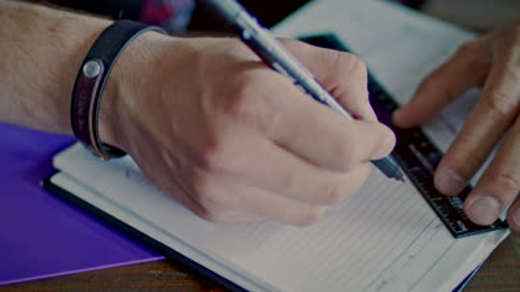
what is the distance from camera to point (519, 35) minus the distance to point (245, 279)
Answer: Roughly 93 millimeters.
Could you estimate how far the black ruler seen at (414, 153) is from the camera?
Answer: Roughly 376 millimeters.
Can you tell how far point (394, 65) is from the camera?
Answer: Roughly 454 millimeters.
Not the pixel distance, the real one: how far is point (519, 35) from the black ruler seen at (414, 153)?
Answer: Roughly 98 millimeters.
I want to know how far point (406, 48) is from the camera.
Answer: Roughly 470 millimeters.
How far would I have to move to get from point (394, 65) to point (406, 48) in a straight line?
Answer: Roughly 25 millimeters.
